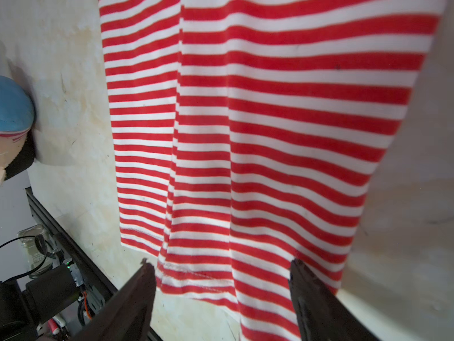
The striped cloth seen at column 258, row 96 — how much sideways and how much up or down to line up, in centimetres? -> Right by 1.6 centimetres; up by 7.5 centimetres
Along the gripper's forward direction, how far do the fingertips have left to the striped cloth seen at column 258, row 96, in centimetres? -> ~3.1 centimetres
